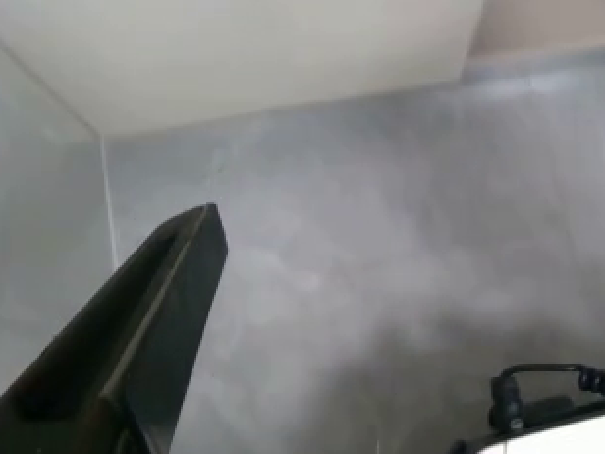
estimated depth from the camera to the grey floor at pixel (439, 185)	789mm
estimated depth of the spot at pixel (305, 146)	814mm
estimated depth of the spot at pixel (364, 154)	806mm
